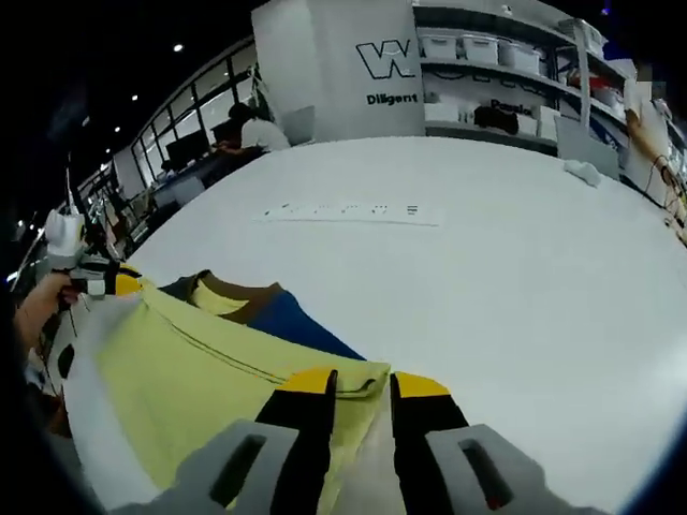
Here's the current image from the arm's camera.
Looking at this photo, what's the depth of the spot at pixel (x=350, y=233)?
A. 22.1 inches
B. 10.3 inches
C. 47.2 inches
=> B
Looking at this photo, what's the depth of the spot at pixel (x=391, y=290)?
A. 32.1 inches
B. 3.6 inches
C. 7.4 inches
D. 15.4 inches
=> C
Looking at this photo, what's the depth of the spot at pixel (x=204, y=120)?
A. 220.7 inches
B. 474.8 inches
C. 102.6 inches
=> C
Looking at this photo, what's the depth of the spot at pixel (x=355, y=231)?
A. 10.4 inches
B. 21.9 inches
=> A
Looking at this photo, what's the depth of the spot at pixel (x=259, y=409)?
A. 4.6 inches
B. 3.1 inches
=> A
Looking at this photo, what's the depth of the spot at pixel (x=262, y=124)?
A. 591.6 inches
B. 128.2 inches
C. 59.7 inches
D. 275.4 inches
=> C
